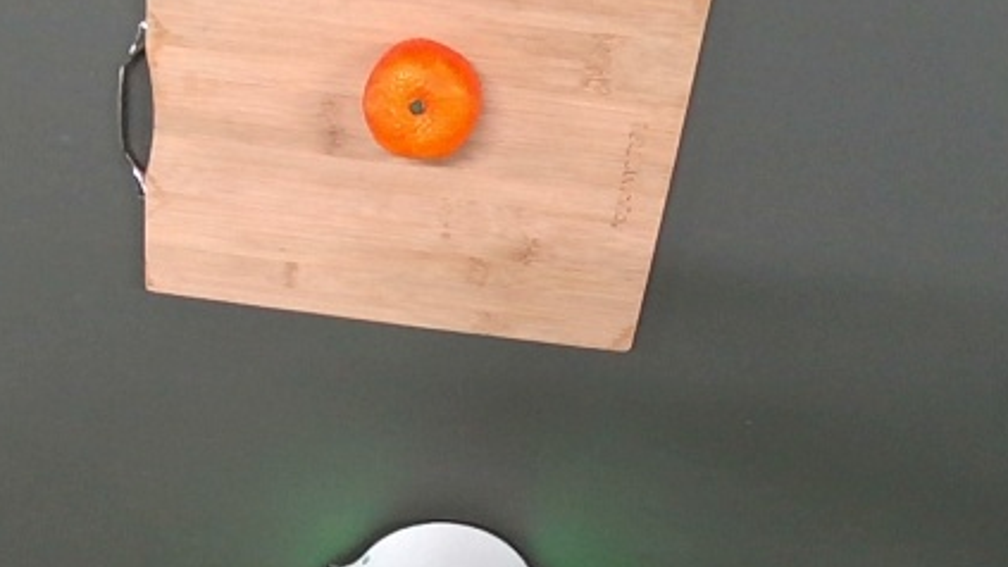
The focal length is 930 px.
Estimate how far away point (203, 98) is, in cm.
56.8
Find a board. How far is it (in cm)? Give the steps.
Position in the image: (268, 184)
Edges: (152, 102), (675, 168)
Size in pixels = sqrt((675 - 152)^2 + (168 - 102)^2) = 527 px
Actual size: about 32.6 cm
Distance from the camera = focal length * actual size / size in pixels = 930 * 32.6 / 527 = 57.5 cm
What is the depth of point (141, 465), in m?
0.684
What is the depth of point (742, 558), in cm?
69.7
